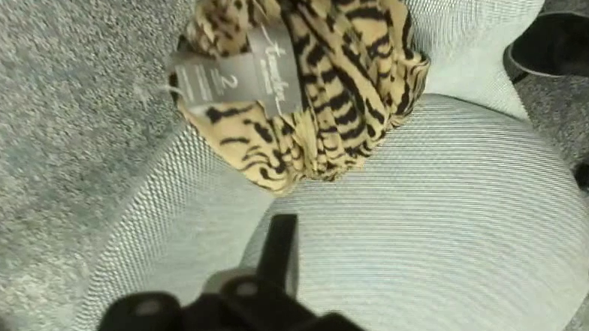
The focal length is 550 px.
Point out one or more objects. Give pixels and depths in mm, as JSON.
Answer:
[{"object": "grey tag", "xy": [221, 79], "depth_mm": 248}]

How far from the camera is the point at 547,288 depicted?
0.640m

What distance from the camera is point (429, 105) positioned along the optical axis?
2.004 feet

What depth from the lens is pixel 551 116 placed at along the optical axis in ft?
3.802

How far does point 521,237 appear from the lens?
0.629 m

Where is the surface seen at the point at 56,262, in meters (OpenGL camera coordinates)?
(-0.453, -0.186, -1.106)

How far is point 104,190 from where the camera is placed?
1091 millimetres

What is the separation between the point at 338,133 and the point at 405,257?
387mm

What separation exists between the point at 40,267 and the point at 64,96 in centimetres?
33.3

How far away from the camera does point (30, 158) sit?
1064 millimetres

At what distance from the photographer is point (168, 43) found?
3.446 ft

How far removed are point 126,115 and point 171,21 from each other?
0.196 meters

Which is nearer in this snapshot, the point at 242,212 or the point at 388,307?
the point at 242,212

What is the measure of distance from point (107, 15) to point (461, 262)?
2.526ft

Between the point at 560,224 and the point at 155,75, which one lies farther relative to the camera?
the point at 155,75

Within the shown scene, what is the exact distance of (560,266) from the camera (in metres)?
0.637

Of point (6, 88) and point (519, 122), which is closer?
point (519, 122)

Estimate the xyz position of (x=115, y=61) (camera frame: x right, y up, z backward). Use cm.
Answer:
(-32.7, 19.1, -104.7)
